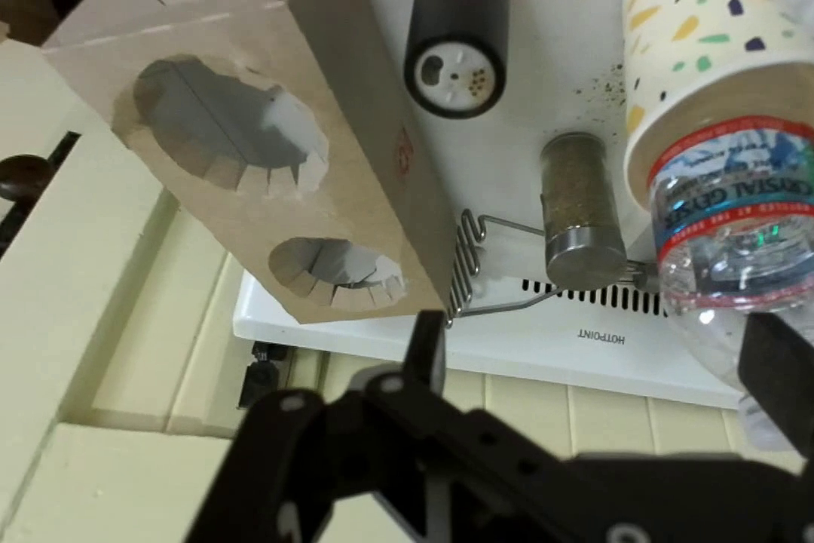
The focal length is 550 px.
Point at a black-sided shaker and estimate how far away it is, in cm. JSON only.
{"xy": [455, 75], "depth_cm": 20.2}
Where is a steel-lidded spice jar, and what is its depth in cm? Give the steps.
Location: (579, 203)
Edges: (544, 214), (615, 209)
Span in pixels = sqrt((615 - 544)^2 + (214 - 209)^2) = 71 px
Real span: about 4.0 cm
Depth = focal length * real span / span in pixels = 550 * 4.0 / 71 = 31.0 cm
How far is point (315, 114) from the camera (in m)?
0.235
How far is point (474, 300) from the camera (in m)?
0.463
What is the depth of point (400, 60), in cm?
29.9
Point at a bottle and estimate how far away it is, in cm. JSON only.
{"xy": [754, 203], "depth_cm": 16.7}
